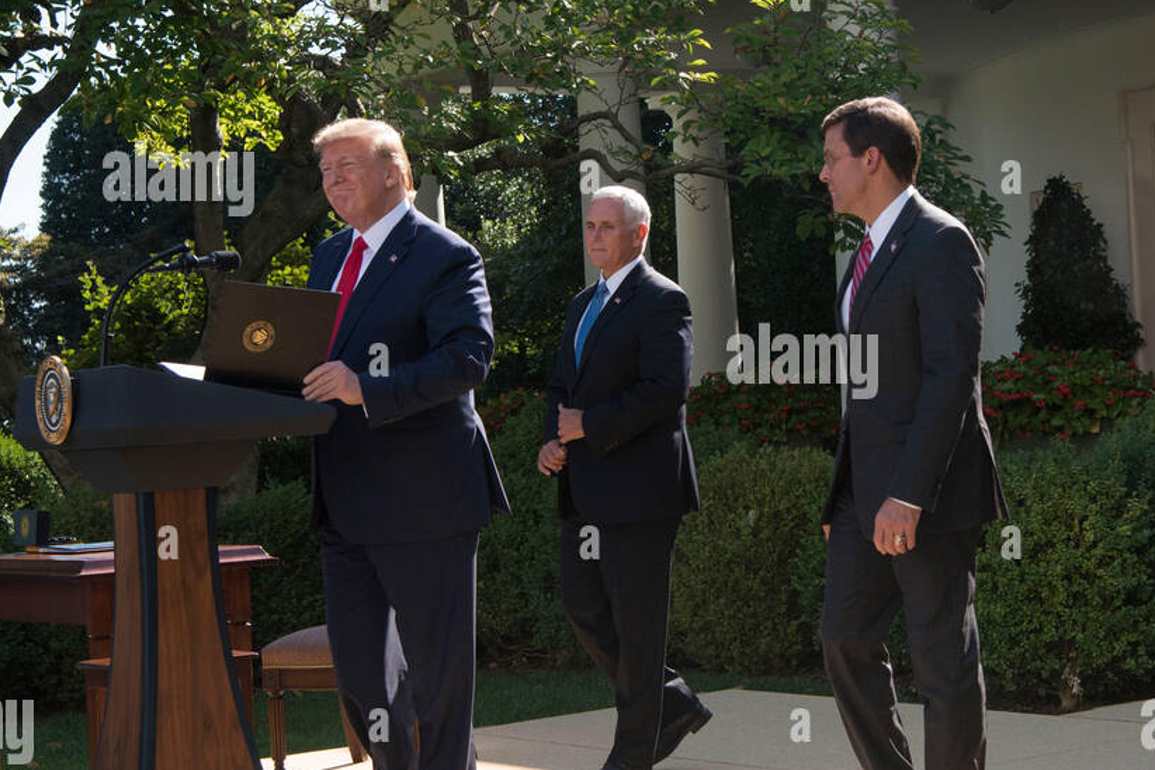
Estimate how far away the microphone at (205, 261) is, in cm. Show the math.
Edges: (170, 261), (240, 260)
True size parallel to the image plane: about 17.4 cm
Size in pixels = sqrt((240 - 170)^2 + (261 - 260)^2) = 70 px
Focal length: about 1930 px
Depth = focal length * true size / size in pixels = 1930 * 17.4 / 70 = 479.7 cm
